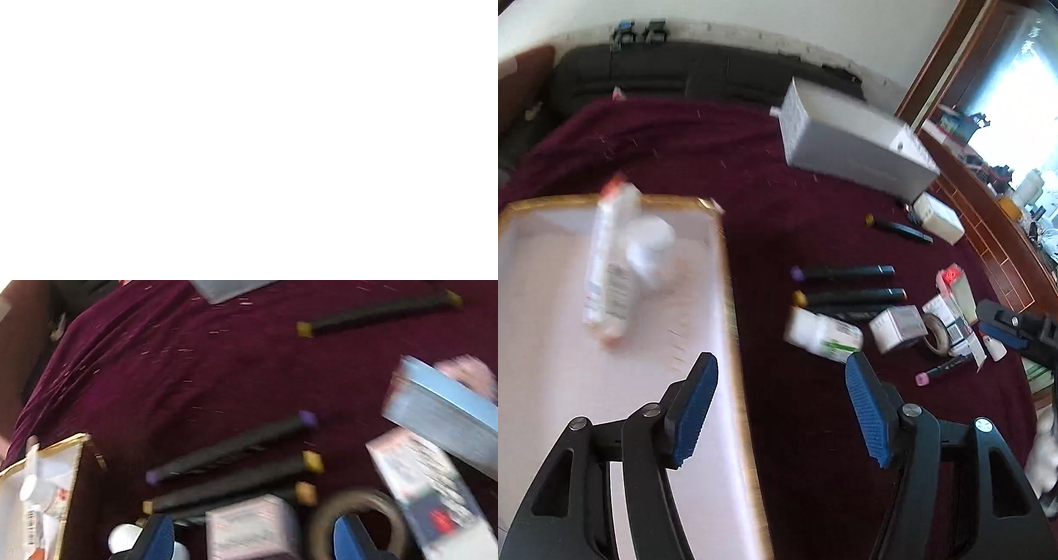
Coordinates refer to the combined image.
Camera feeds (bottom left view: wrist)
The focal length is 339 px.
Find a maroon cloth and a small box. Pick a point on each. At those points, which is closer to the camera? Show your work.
Maroon cloth: pixel (215, 362), depth ≈ 33.0 cm
Small box: pixel (256, 535), depth ≈ 18.8 cm
Comparison: 18.8 < 33.0
Closer: small box
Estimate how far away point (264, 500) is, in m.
0.198
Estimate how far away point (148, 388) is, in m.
0.363
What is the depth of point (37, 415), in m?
0.483
